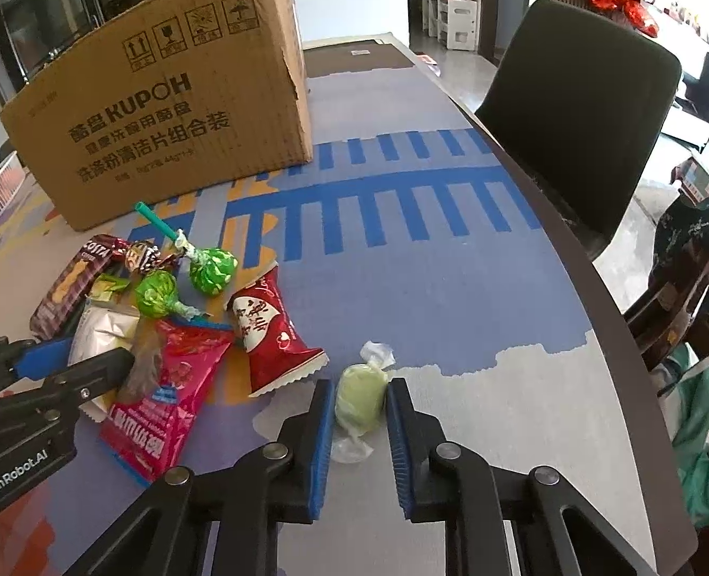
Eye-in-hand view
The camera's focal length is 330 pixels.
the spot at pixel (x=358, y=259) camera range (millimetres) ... 169
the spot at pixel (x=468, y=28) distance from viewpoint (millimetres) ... 2385
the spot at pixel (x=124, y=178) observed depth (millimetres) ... 193
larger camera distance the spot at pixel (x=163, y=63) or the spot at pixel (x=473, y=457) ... spot at pixel (x=163, y=63)
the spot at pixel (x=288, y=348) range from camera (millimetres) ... 126
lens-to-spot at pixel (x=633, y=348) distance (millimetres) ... 121
